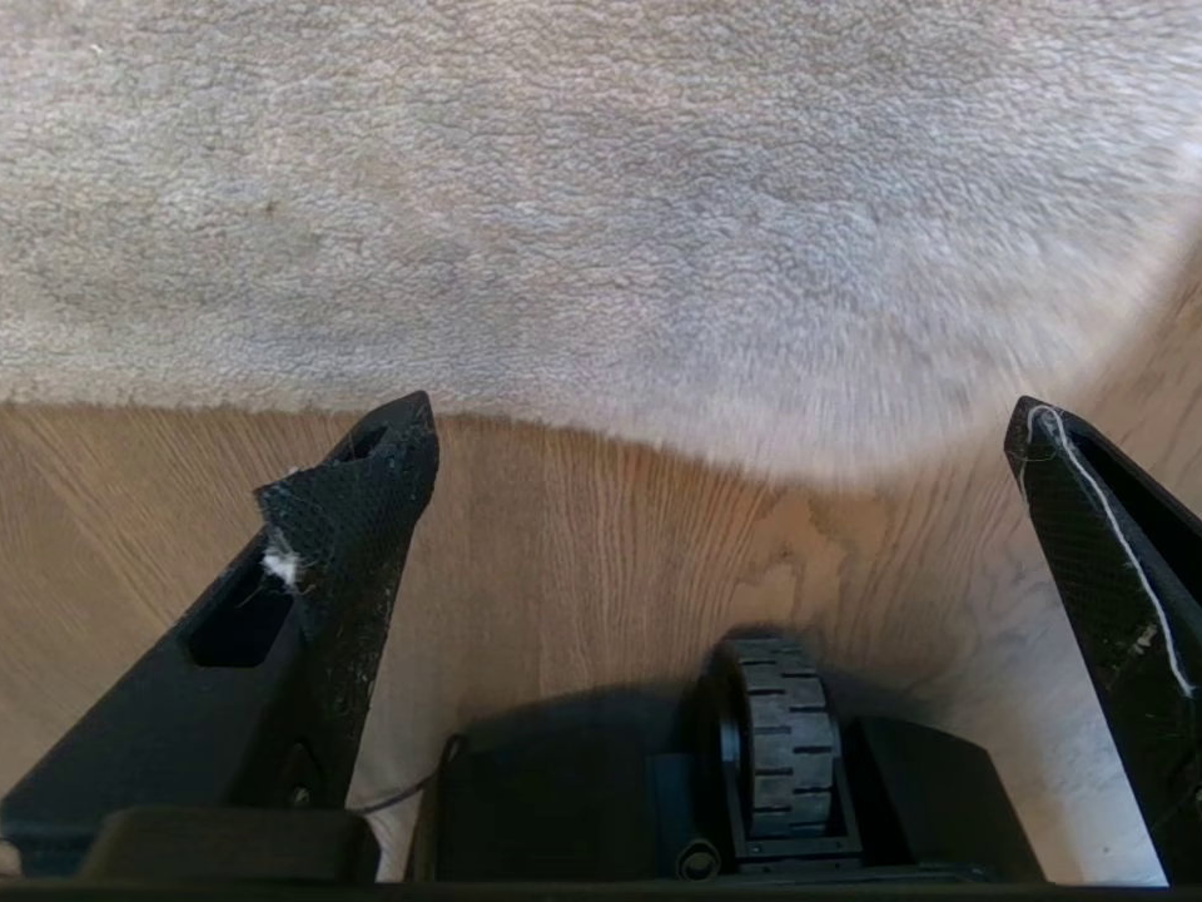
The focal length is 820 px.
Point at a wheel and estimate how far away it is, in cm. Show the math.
Pixel: (780, 728)
Edges: (771, 637), (786, 835)
Size in the image = √((786 − 771)² + (835 − 637)²) = 199 px
True size ≈ 12.8 cm
Distance from the camera = focal length × true size ÷ size in the image = 820 × 12.8 ÷ 199 = 52.7 cm
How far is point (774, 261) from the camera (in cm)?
36.4
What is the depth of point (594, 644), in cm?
61.7
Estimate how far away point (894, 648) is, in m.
0.67
